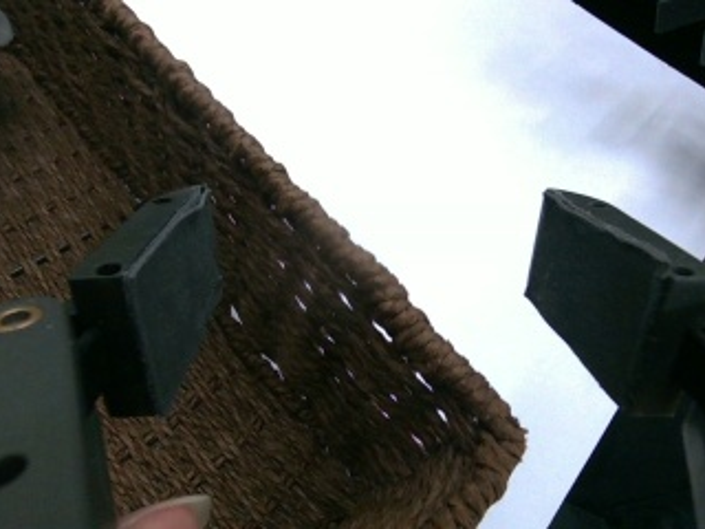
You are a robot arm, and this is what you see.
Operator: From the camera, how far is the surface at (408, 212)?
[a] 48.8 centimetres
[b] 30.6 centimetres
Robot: [b]
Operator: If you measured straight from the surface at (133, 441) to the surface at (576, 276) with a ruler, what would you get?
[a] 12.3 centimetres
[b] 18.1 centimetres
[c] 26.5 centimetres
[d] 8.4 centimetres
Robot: [b]
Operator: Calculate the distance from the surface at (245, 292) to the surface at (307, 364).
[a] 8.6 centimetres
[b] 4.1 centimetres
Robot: [b]
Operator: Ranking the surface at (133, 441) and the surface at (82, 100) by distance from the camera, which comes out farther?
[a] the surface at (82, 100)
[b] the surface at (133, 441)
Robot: [a]
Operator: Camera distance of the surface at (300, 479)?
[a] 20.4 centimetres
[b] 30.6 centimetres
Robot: [a]
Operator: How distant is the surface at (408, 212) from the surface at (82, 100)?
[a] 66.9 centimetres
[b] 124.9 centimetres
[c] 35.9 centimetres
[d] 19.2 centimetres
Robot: [d]
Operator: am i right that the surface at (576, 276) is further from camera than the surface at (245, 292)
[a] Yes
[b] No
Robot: [b]
